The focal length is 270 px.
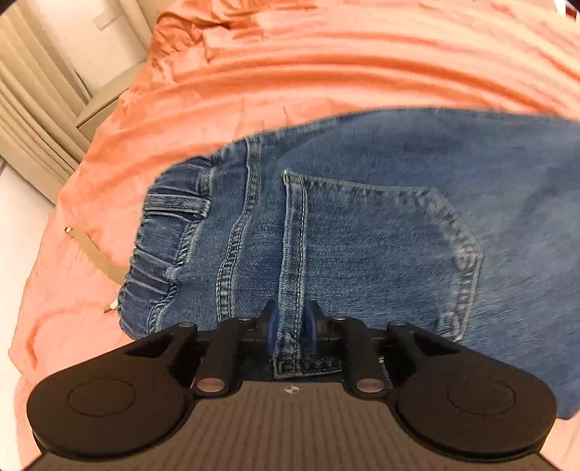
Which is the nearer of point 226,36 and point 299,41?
point 299,41

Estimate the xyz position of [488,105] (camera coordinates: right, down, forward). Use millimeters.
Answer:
(227, -154, 215)

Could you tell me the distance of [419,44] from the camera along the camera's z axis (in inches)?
11.34

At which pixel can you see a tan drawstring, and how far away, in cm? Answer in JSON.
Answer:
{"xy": [101, 261], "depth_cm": 23.3}

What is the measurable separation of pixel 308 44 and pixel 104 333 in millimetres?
453

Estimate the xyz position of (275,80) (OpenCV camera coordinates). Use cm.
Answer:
(-1.8, -19.8, 28.9)

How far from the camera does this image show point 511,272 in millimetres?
132

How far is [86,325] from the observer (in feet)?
0.652

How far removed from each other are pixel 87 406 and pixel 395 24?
57.2cm

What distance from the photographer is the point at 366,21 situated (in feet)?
1.169

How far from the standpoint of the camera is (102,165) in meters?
0.327

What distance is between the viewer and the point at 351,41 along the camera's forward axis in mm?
316

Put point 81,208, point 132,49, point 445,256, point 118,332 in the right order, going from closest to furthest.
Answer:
point 445,256, point 118,332, point 81,208, point 132,49

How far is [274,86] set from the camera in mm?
285

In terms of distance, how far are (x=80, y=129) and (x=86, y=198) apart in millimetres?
1023

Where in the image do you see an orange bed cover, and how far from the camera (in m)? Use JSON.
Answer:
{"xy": [290, 73], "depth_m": 0.286}

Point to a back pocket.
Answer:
(381, 253)

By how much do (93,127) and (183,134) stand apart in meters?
1.060

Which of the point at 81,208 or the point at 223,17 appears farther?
the point at 223,17

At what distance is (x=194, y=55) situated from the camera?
1.540 ft
